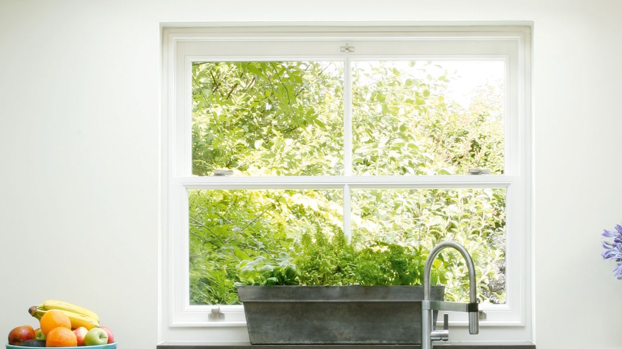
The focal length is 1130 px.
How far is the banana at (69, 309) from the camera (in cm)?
329.3
